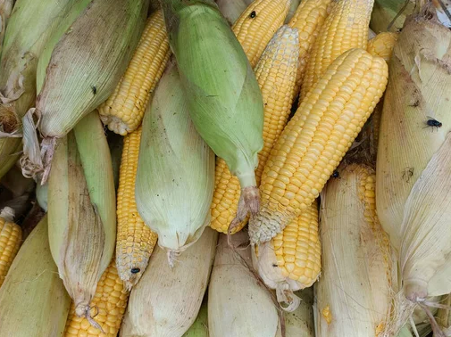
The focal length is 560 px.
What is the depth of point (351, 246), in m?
0.49
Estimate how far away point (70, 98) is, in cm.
48.7
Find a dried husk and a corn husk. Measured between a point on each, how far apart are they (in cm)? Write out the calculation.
Dried husk: pixel (174, 169), depth ≈ 48.1 cm
Corn husk: pixel (81, 211), depth ≈ 50.1 cm
Offset in the image plane ≈ 9.2 cm
Depth offset = 50.1 - 48.1 = 2.0 cm
Total distance = √(offset in the image plane² + depth offset²) = √(9.2² + 2.0²) = 9.4 cm
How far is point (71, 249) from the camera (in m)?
0.48
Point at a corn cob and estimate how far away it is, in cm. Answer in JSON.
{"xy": [273, 124], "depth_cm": 53.7}
